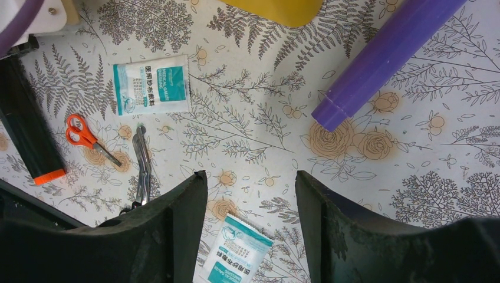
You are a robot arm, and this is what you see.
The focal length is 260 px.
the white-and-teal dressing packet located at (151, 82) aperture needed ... 57mm
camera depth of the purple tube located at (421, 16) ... 181mm
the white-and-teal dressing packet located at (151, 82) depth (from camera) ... 283mm
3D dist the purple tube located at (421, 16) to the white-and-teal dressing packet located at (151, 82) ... 256mm
